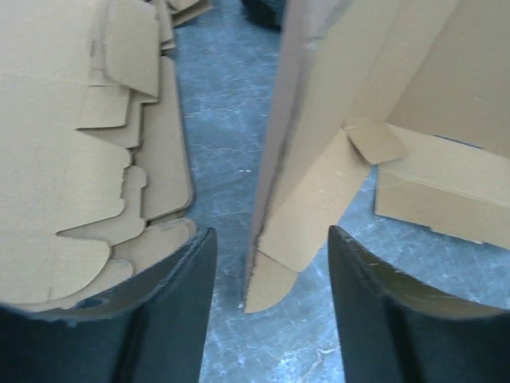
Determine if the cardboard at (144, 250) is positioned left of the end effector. Yep
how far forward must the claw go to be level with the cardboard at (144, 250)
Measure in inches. 2.3
